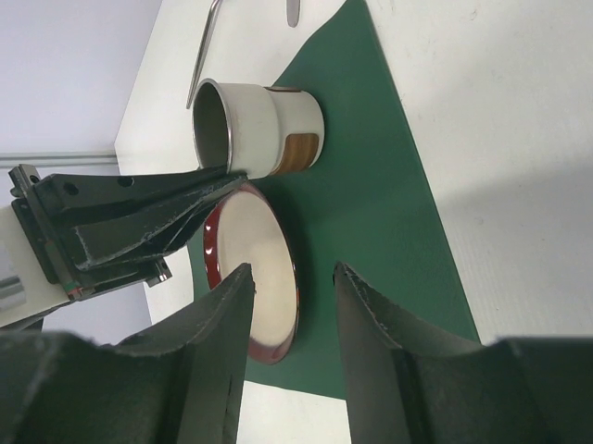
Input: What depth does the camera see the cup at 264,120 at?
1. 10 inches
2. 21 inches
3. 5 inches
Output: 1.
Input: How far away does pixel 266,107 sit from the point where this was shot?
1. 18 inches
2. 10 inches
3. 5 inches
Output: 2.
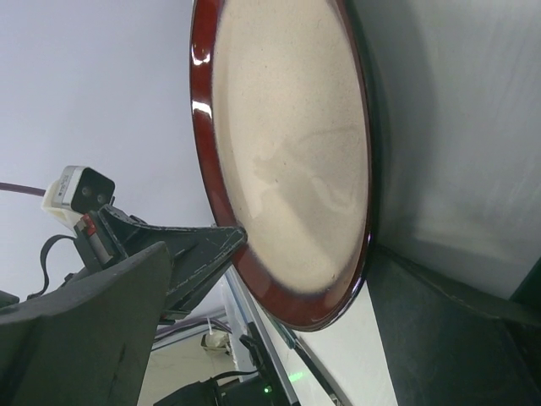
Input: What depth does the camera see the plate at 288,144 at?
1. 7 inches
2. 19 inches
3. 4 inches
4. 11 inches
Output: 1.
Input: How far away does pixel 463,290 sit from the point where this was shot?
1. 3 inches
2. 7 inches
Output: 1.
